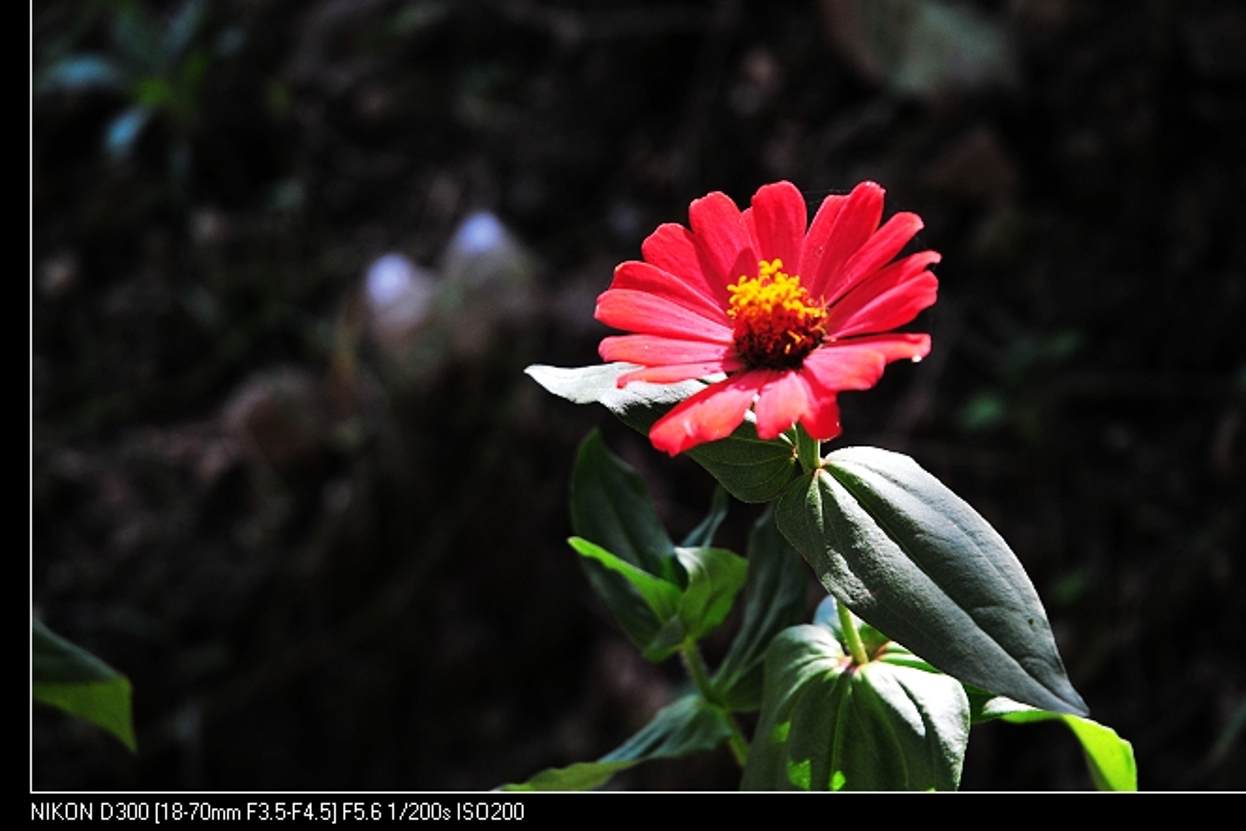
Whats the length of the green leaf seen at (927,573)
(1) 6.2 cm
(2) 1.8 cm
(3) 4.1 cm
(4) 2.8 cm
1
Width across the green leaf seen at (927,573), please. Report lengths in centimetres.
2.6 cm
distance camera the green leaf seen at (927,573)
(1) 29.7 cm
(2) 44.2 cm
1
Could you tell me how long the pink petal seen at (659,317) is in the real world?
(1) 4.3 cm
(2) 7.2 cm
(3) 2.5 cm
3
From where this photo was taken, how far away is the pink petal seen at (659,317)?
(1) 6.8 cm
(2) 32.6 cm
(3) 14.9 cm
2
